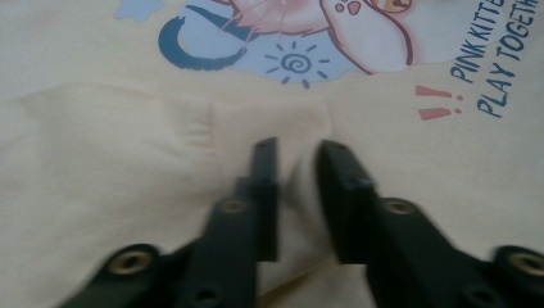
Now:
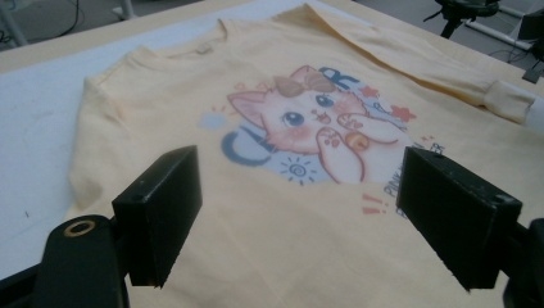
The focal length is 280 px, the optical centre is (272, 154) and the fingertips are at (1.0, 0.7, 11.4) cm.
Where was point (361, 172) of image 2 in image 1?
[406, 49]
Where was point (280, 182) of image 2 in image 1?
[268, 89]
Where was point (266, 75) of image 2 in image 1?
out of view
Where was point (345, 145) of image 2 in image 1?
[372, 8]
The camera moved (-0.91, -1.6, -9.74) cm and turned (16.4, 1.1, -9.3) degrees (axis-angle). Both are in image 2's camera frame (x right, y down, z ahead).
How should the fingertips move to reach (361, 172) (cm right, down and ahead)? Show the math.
Same point in image 1: (406, 49)
Lens distortion: small
Corrected for the turn = (406, 49) rotated by (-16.4, -1.1, 9.3) degrees = (401, 155)
Disparity in x = 401 - 361 = 40 px
Pixels from centre = 401 - 272 = 129 px
Depth = (focal length * move right - pixels from centre * move ahead) / disparity = (280 * (-0.91) - 129 * (-9.74)) / 40 = (-254.8 - (-1256.46)) / 40 = 1001.66 / 40 = 25.0 cm
Right of the camera = (x - centre x) * depth / focal length = (361 - 272) * 25.0 / 280 = 7.9 cm
Down from the camera = (y - centre y) * depth / focal length = (172 - 154) * 25.0 / 280 = 1.6 cm
From the fingertips = (right, down, depth) - fingertips = (7.9, 1.6, 25.0) - (1.0, 0.7, 11.4) = (6.9, 0.9, 13.6) cm
Between the fingers? no
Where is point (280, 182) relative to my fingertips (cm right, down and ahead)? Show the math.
Same point in image 1: (268, 89)
Lens distortion: small
Corrected for the turn = (268, 89) rotated by (-16.4, -1.1, 9.3) degrees = (267, 170)
Disparity in x = 267 - 280 = -13 px
Pixels from centre = 267 - 272 = -5 px
Depth = (focal length * move right - pixels from centre * move ahead) / disparity = (280 * (-0.91) - (-5) * (-9.74)) / (-13) = (-254.8 - 48.7) / (-13) = -303.5 / (-13) = 23.3 cm
Right of the camera = (x - centre x) * depth / focal length = (280 - 272) * 23.3 / 280 = 0.7 cm
Down from the camera = (y - centre y) * depth / focal length = (182 - 154) * 23.3 / 280 = 2.3 cm
From the fingertips = (right, down, depth) - fingertips = (0.7, 2.3, 23.3) - (1.0, 0.7, 11.4) = (-0.3, 1.6, 11.9) cm
Between the fingers? no
